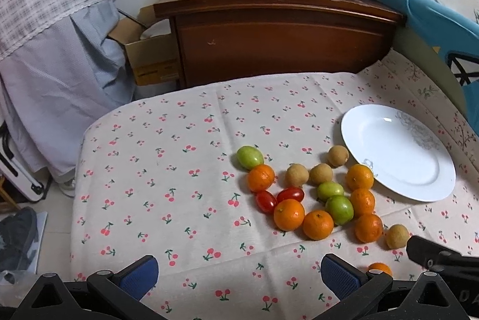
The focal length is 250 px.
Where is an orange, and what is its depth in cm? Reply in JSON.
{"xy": [289, 213], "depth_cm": 24.8}
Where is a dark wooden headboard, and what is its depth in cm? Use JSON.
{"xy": [285, 27], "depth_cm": 39.3}
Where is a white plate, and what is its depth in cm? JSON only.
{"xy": [407, 158], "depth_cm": 31.7}
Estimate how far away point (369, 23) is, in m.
0.372
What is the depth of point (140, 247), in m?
0.255
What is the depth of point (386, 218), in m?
0.263
